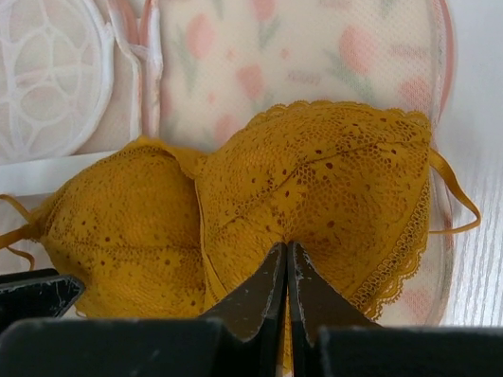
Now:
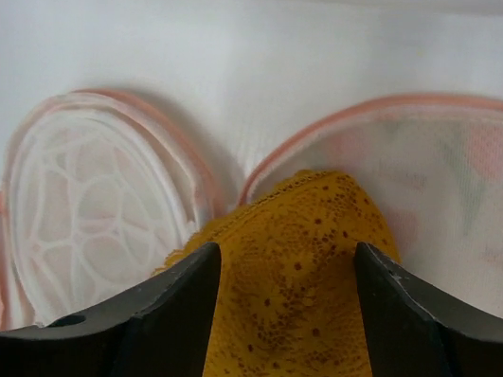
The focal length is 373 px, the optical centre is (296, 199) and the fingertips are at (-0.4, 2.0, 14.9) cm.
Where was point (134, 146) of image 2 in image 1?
out of view
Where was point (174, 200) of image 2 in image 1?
[92, 8]
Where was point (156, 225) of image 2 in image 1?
[82, 51]
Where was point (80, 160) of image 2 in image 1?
[12, 22]
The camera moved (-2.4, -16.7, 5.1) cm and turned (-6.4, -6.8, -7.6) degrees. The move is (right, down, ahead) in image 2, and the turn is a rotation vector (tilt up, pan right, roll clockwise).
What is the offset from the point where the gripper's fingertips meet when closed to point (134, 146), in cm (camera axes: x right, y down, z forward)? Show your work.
In image 1: out of view, so can't triangulate
Estimated depth: about 19.3 cm
Right of the camera = (x - centre x) * depth / focal length = (134 - 296) * 19.3 / 373 = -8.4 cm
Down from the camera = (y - centre y) * depth / focal length = (146 - 199) * 19.3 / 373 = -2.7 cm
Offset = (right, down, depth) - fingertips = (-8.4, -2.7, 19.3) - (-0.4, 2.0, 14.9) = (-8.0, -4.7, 4.4) cm
Would the fingertips close on that exact spot? no
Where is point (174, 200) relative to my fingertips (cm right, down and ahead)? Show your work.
In image 1: (92, 8)
Lens distortion: small
With the camera's turn undone = (92, 8) rotated by (6.4, 6.8, 7.6) degrees = (164, -59)
Disparity in y = -59 - 200 = -259 px
Pixels from centre = -59 - 199 = -258 px
Depth = (focal length * move down - pixels from centre * move ahead) / disparity = (373 * (-16.7) - (-258) * 5.1) / (-259) = (-6229.1 - (-1315.8)) / (-259) = -4913.3 / (-259) = 19.0 cm
Right of the camera = (x - centre x) * depth / focal length = (174 - 296) * 19.0 / 373 = -6.2 cm
Down from the camera = (y - centre y) * depth / focal length = (200 - 199) * 19.0 / 373 = 0.1 cm
Offset = (right, down, depth) - fingertips = (-6.2, 0.1, 19.0) - (-0.4, 2.0, 14.9) = (-5.8, -1.9, 4.1) cm
Would the fingertips close on that exact spot? no
